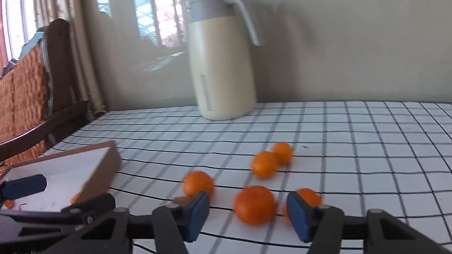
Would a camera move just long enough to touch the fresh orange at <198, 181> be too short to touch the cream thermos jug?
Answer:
yes
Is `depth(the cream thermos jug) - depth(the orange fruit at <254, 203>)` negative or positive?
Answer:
positive
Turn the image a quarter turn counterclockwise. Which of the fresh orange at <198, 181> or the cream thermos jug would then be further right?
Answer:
the fresh orange
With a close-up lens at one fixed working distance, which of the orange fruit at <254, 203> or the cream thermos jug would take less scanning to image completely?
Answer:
the orange fruit
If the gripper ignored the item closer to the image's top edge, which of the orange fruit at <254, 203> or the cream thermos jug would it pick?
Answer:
the orange fruit
